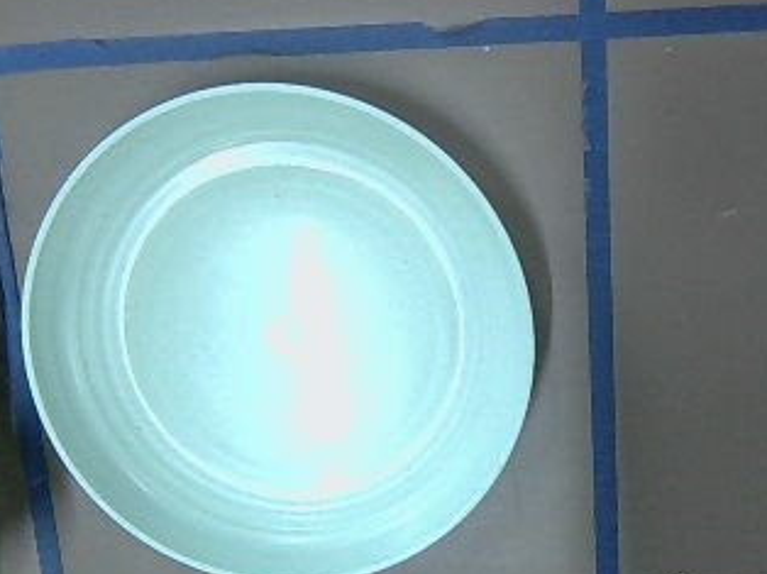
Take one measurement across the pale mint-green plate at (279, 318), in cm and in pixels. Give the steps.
True size ≈ 19.5 cm
Edge pixels: (23, 333), (531, 333)
Size in the image = 531 - 23 = 508 px
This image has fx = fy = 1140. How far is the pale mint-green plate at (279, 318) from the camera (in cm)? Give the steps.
Distance = focal length * true size / size in the image = 1140 * 19.5 / 508 = 43.8 cm
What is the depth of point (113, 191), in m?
0.432
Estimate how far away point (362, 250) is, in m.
0.445
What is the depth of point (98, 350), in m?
0.452
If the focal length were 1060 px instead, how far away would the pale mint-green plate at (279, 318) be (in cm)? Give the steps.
Distance = focal length * true size / size in the image = 1060 * 19.5 / 508 = 40.7 cm
